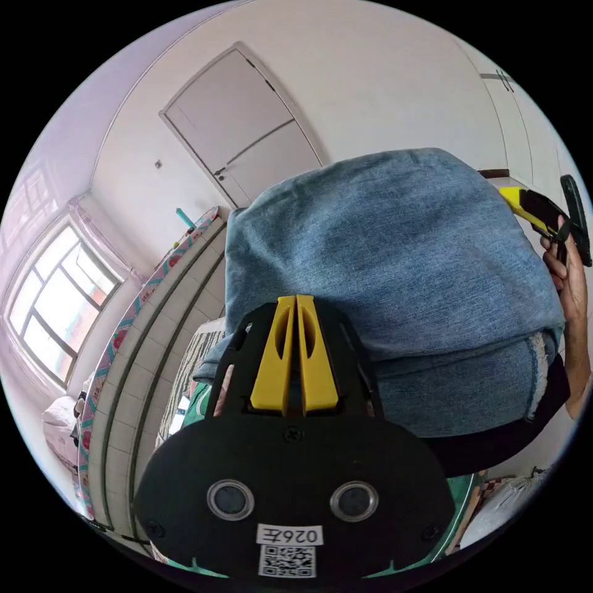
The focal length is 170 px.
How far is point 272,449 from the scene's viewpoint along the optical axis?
42 mm

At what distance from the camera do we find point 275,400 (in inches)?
2.47

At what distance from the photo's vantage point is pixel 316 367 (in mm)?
75

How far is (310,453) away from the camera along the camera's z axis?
4.1cm

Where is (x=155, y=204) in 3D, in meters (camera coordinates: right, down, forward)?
(-2.122, -1.449, 1.812)

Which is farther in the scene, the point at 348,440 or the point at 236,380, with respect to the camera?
the point at 236,380

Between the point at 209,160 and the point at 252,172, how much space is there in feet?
1.89

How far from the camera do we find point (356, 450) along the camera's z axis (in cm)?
4.1

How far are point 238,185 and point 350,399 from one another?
6.923 ft

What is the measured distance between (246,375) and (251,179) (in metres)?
2.02

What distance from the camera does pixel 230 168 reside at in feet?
4.79

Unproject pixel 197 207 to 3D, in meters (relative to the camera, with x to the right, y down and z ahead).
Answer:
(-1.276, -1.204, 1.813)

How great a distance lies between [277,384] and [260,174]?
197.5 centimetres

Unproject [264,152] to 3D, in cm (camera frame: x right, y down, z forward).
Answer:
(-33.1, -145.9, 131.0)

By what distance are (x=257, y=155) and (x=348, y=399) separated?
2006 mm

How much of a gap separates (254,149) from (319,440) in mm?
2034

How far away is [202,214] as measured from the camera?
6.142 ft

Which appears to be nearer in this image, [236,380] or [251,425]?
[251,425]

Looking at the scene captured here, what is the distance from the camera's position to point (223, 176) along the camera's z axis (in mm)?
1528

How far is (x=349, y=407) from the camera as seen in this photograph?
59mm
